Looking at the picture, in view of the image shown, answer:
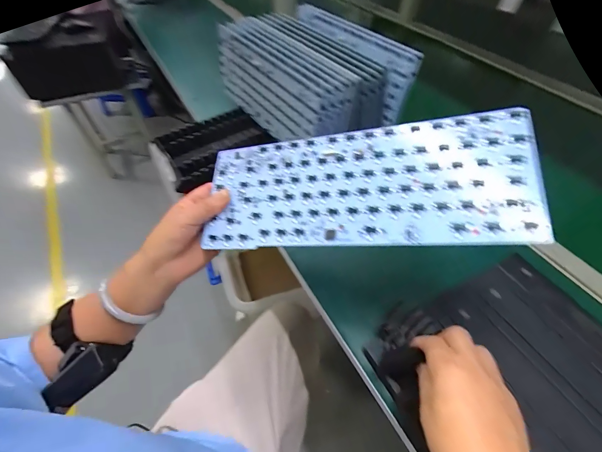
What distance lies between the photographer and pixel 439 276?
374mm

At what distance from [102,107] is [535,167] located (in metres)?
2.368

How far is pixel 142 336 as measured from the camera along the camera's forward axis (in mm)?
845

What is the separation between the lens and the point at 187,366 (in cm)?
86.0

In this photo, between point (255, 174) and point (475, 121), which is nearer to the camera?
point (475, 121)

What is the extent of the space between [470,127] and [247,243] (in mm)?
236

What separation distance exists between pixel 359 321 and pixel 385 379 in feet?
0.271

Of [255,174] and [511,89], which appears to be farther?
[511,89]

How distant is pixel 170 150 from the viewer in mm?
523

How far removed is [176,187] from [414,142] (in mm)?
376

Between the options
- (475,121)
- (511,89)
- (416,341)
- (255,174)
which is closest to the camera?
(475,121)

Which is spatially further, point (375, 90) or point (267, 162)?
point (375, 90)

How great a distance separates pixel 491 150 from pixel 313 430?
0.917 m

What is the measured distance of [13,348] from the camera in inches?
11.51

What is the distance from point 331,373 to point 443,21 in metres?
1.505

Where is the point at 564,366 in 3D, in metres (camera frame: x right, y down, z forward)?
(0.290, 0.155, 0.326)

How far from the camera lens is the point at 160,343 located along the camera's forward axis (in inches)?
33.60

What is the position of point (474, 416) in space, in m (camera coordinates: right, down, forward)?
(0.124, 0.135, 0.211)

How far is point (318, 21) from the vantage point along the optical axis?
0.590 meters

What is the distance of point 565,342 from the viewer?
33.3cm

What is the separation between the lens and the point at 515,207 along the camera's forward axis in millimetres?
232

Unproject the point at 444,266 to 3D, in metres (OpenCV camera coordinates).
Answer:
(0.184, 0.051, 0.379)

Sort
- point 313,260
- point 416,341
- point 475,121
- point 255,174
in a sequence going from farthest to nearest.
point 313,260 > point 255,174 > point 416,341 > point 475,121
